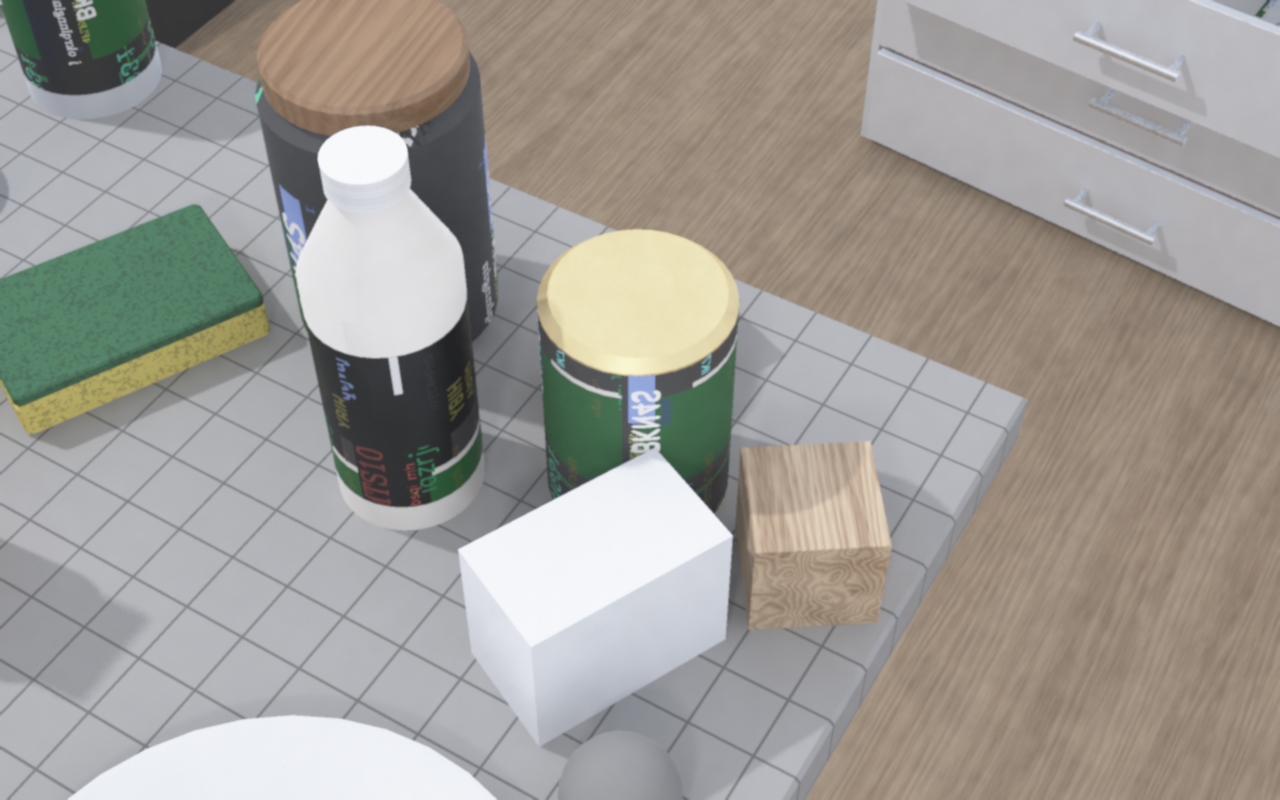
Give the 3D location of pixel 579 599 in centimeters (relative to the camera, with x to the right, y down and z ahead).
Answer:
(-2.1, 6.8, 59.2)

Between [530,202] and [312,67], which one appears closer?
[312,67]

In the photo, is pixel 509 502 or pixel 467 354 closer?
pixel 467 354

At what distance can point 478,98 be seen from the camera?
0.681 metres

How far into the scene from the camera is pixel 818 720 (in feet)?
2.085

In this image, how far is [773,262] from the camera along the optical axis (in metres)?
2.044

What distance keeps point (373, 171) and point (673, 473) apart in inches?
6.03

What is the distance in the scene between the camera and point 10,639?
2.161 feet

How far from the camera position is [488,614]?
0.609 meters

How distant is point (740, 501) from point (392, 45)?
0.222m

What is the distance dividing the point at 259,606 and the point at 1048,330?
57.02 inches

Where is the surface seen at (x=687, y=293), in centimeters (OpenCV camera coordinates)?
(1.7, -3.9, 62.7)

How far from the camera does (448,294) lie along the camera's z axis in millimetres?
614

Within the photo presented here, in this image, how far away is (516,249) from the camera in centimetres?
80.1

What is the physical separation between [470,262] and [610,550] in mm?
171

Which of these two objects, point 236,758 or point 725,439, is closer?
point 236,758

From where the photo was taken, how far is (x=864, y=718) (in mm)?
1634
